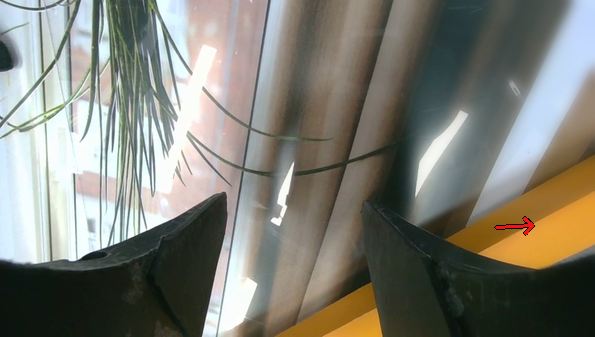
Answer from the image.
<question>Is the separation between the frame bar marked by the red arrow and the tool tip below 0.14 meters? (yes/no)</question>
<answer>yes</answer>
